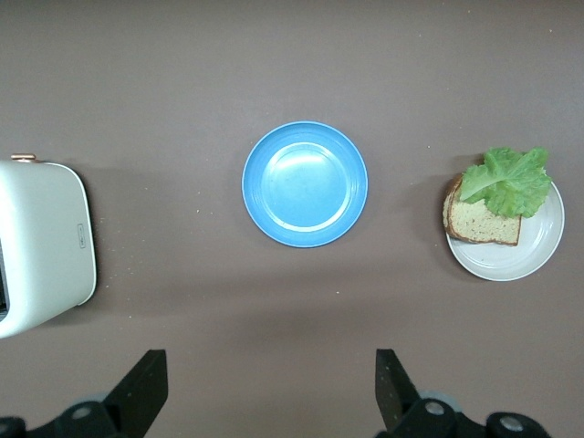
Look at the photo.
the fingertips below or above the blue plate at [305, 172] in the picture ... below
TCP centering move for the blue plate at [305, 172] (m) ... right 0.026, up 0.107
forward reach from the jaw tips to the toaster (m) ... 0.295
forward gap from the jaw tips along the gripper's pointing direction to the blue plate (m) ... 0.422
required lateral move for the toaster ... left
